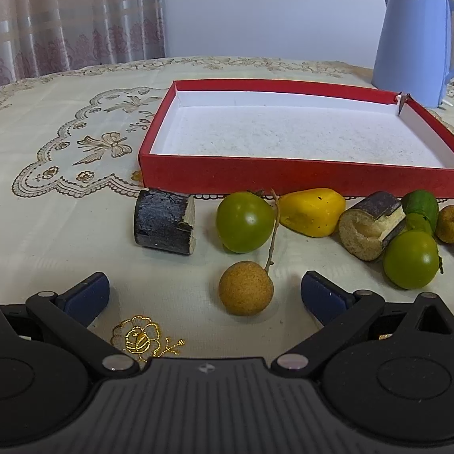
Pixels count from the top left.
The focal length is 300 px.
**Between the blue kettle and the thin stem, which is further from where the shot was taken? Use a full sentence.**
Of the two, the thin stem and the blue kettle, the farther is the blue kettle.

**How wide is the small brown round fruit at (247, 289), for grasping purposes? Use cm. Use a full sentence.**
The width across the small brown round fruit at (247, 289) works out to 2.5 centimetres.

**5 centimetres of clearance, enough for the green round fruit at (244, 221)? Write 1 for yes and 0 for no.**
1

